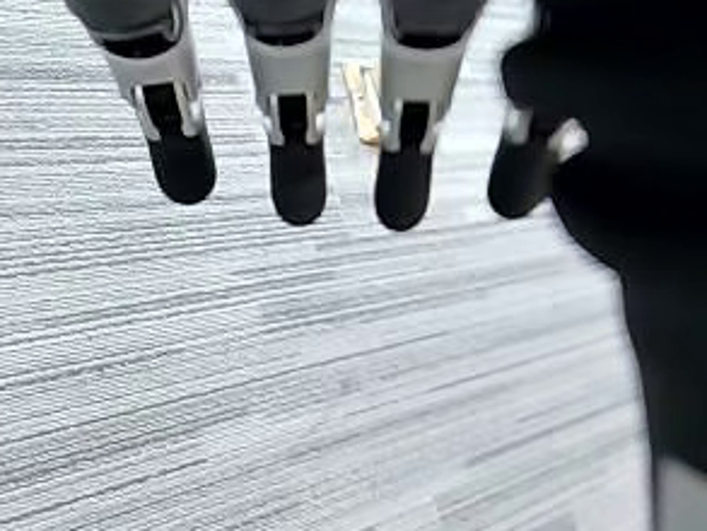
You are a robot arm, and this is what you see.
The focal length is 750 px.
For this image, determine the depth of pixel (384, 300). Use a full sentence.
In camera coordinates, pixel (384, 300) has a depth of 84.6 centimetres.

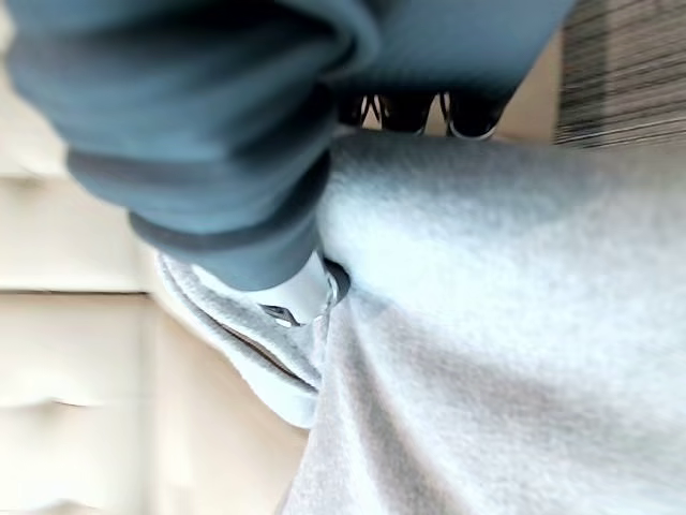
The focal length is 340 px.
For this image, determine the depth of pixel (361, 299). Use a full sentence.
In camera coordinates, pixel (361, 299) has a depth of 11.5 centimetres.

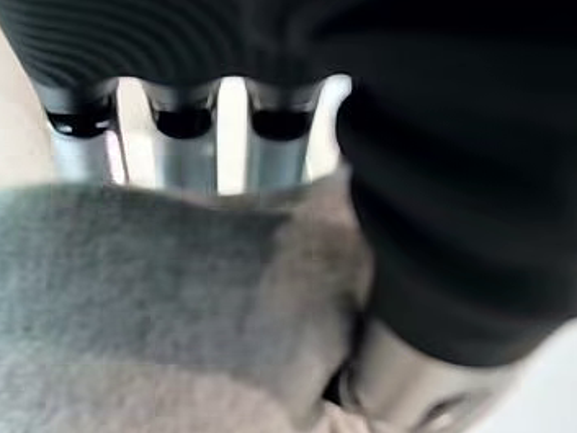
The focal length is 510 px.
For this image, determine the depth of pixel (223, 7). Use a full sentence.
In camera coordinates, pixel (223, 7) has a depth of 7.2 centimetres.

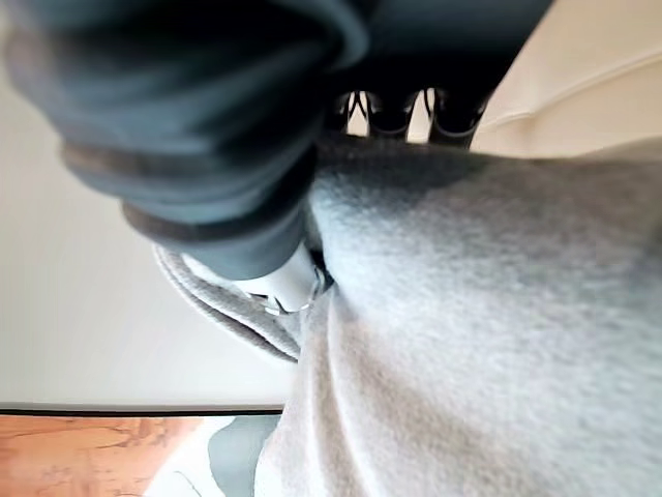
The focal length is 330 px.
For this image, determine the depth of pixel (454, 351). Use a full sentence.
In camera coordinates, pixel (454, 351) has a depth of 8.1 centimetres.

